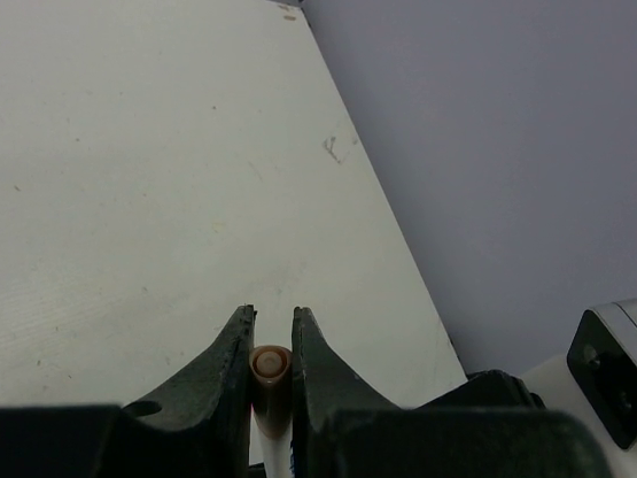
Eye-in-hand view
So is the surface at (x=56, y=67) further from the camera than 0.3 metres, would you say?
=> yes
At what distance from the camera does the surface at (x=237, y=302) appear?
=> 46.0 centimetres
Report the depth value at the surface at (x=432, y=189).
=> 75.3 centimetres
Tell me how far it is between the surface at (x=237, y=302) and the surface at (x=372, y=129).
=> 45.9 centimetres
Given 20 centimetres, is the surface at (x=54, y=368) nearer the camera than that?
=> no
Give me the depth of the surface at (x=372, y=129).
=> 79.4 centimetres
